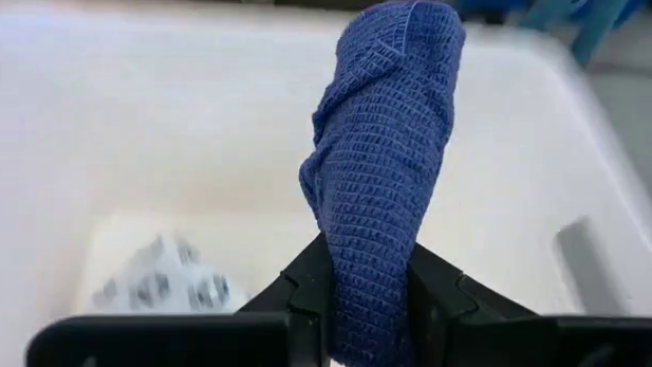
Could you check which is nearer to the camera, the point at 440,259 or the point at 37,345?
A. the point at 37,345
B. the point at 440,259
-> A
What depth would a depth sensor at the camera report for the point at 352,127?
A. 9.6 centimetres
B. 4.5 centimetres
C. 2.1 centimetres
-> A
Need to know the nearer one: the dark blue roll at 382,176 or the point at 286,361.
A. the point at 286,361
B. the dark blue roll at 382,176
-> A
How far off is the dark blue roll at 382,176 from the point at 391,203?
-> 0.8 centimetres.
